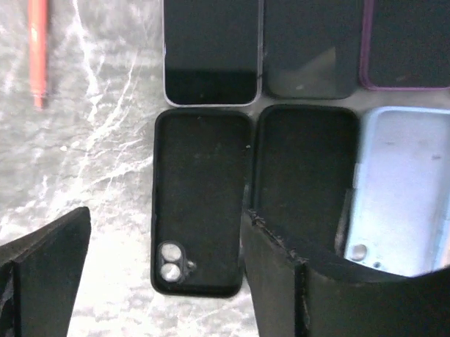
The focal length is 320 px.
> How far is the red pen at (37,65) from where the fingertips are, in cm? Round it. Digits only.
17
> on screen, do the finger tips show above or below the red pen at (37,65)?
below
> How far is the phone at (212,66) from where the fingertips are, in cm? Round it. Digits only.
13
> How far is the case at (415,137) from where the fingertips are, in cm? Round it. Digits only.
21
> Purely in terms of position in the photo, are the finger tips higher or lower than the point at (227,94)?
lower
